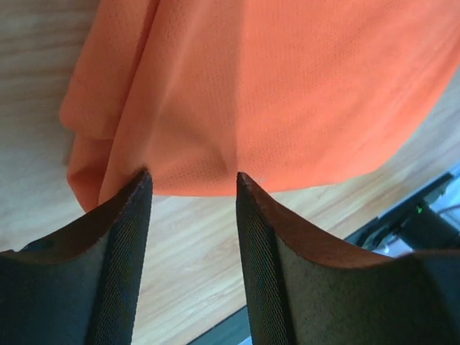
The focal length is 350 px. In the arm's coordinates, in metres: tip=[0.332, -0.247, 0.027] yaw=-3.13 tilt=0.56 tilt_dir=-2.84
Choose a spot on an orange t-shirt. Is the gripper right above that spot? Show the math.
Orange t-shirt: pixel (277, 49)
Where the gripper would land: (185, 172)
Error right in the image ≈ 0.044 m
Error up in the image ≈ 0.047 m
Image right, in the arm's axes = (cos(yaw), sin(yaw)) = (cos(-3.13), sin(-3.13)) = (-1.000, -0.012)
Image up, in the arm's axes = (-sin(yaw), cos(yaw)) = (0.012, -1.000)
Move = error right · image right + error up · image up = 0.044 · (-1.000, -0.012) + 0.047 · (0.012, -1.000) = (-0.043, -0.048) m
Goal = tip + move = (0.332, -0.247) + (-0.043, -0.048) = (0.289, -0.295) m
Length of the move = √((-0.043)² + (-0.048)²) = 0.064 m
Lined up (within 0.02 m)? 0.064 ≥ 0.02, so no
